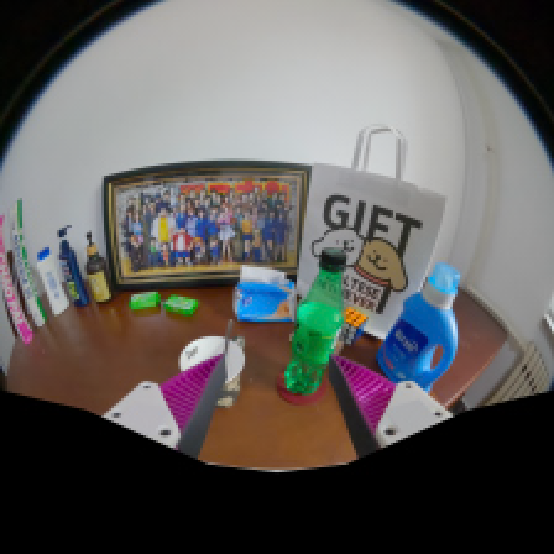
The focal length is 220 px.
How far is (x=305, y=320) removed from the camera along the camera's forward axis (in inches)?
10.16

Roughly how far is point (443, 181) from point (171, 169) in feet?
3.695

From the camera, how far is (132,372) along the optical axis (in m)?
0.316

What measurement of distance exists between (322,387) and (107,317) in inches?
21.49

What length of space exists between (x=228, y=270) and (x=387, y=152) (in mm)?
696

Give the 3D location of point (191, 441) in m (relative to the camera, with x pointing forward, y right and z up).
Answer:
(0.067, -0.037, -0.072)

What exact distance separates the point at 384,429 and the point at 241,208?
58.3cm

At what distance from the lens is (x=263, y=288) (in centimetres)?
47.7

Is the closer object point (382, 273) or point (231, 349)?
point (231, 349)

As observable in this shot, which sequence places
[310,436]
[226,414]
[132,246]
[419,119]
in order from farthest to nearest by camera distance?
[419,119]
[132,246]
[226,414]
[310,436]

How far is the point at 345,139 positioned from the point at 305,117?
5.94 inches

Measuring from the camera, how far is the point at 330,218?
1.516ft

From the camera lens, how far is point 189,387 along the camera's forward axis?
3.98 inches

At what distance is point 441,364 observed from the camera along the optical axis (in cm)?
25.7

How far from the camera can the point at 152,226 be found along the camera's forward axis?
1.694ft

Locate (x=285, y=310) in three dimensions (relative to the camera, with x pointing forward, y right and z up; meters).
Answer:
(0.498, 0.019, -0.079)

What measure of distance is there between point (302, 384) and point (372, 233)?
0.313 metres

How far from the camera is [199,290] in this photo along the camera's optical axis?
1.942 feet

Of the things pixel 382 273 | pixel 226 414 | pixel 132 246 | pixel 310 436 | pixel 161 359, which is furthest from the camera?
pixel 132 246

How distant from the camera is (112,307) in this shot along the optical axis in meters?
0.470

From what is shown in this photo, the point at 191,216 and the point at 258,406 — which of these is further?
the point at 191,216

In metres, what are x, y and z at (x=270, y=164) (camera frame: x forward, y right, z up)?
(0.525, -0.018, 0.299)

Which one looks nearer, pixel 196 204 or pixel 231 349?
pixel 231 349
